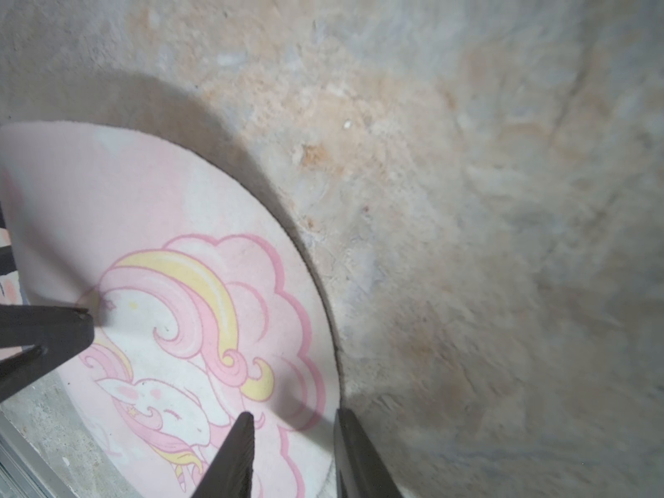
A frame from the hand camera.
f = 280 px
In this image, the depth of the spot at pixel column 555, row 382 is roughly 7.6 cm.
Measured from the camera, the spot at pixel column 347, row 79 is 8.1 cm away.
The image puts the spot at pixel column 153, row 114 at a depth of 10.3 cm.
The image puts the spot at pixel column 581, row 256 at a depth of 7.1 cm.
